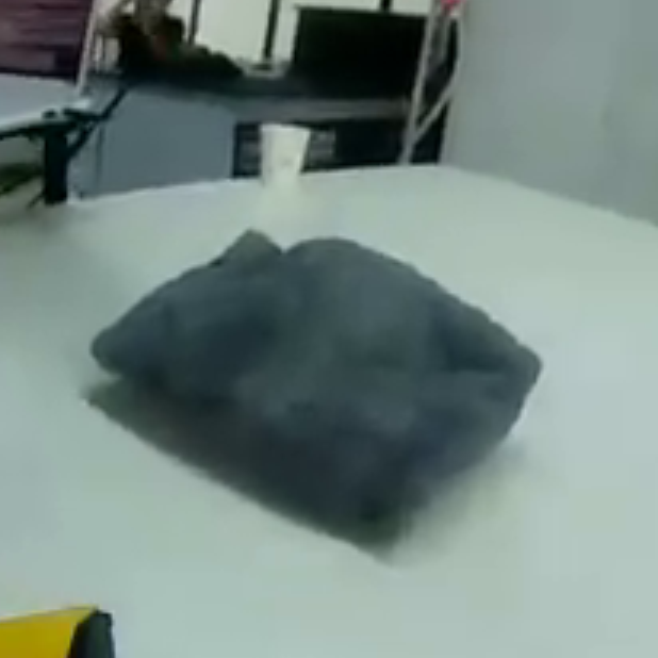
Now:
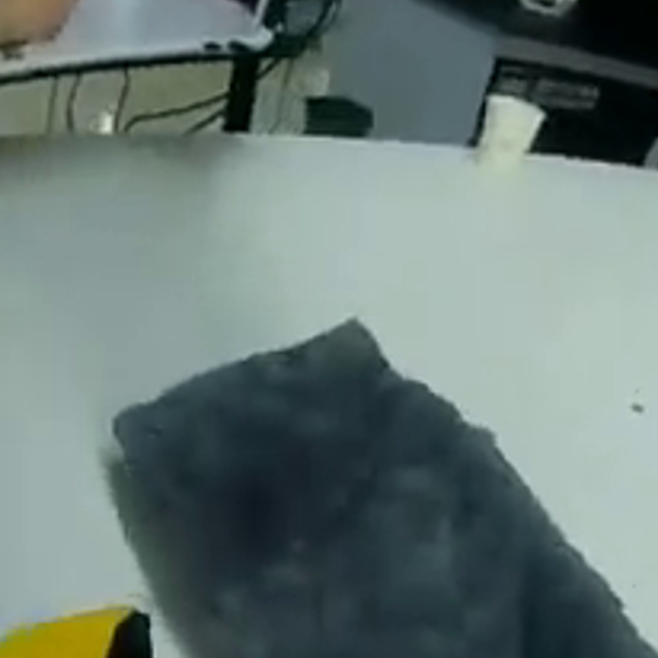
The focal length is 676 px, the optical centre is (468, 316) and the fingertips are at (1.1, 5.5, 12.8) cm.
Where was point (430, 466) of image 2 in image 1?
[353, 267]
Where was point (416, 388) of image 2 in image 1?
[315, 242]
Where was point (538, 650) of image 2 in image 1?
[456, 359]
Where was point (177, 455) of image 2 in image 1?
[161, 331]
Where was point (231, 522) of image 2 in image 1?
[222, 347]
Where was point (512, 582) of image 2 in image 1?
[425, 318]
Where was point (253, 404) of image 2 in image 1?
[205, 287]
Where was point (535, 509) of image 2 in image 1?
[420, 277]
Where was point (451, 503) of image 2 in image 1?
[373, 282]
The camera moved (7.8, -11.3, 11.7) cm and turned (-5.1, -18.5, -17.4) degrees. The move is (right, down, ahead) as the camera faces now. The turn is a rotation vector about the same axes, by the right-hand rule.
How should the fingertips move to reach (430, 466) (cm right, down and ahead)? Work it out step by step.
Match in image 1: (353, 267)
Lens distortion: small
Without the rotation = (353, 267) rotated by (5.1, 18.5, 17.4) degrees = (600, 207)
Parallax in y = 207 - 466 = -259 px
Pixels from centre = 207 - 316 = -109 px
Depth = (focal length * move down - pixels from centre * move ahead) / parallax = (676 * (-11.3) - (-109) * 11.7) / (-259) = (-7638.8 - (-1275.3)) / (-259) = -6363.5 / (-259) = 24.6 cm
Right of the camera = (x - centre x) * depth / focal length = (430 - 468) * 24.6 / 676 = -1.4 cm
Down from the camera = (y - centre y) * depth / focal length = (466 - 316) * 24.6 / 676 = 5.5 cm
From the fingertips = (right, down, depth) - fingertips = (-1.4, 5.5, 24.6) - (1.1, 5.5, 12.8) = (-2.5, 0.0, 11.8) cm
If I closed now, would that point be between the fingertips? no
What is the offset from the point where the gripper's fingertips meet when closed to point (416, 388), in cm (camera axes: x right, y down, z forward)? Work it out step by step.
Match in image 1: (315, 242)
Lens distortion: small
Without the rotation = (315, 242) rotated by (5.1, 18.5, 17.4) degrees = (571, 173)
Parallax in y = 173 - 388 = -215 px
Pixels from centre = 173 - 316 = -143 px
Depth = (focal length * move down - pixels from centre * move ahead) / parallax = (676 * (-11.3) - (-143) * 11.7) / (-215) = (-7638.8 - (-1673.1)) / (-215) = -5965.7 / (-215) = 27.7 cm
Right of the camera = (x - centre x) * depth / focal length = (416 - 468) * 27.7 / 676 = -2.1 cm
Down from the camera = (y - centre y) * depth / focal length = (388 - 316) * 27.7 / 676 = 3.0 cm
From the fingertips = (right, down, depth) - fingertips = (-2.1, 3.0, 27.7) - (1.1, 5.5, 12.8) = (-3.2, -2.5, 14.9) cm
If I closed now, would that point be between the fingertips? no
